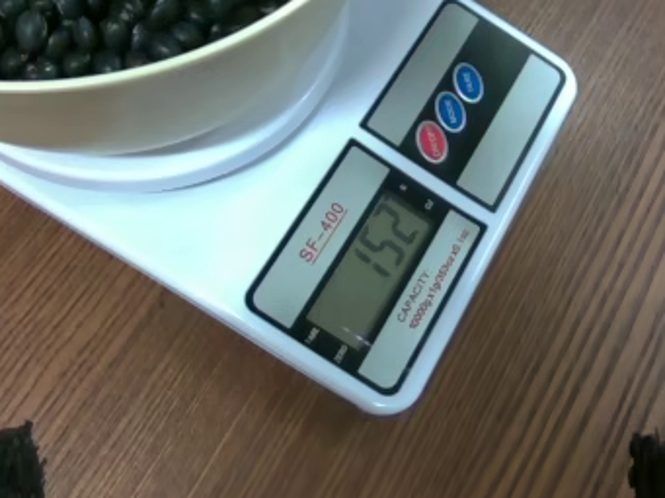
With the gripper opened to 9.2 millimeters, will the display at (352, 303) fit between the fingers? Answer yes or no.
no
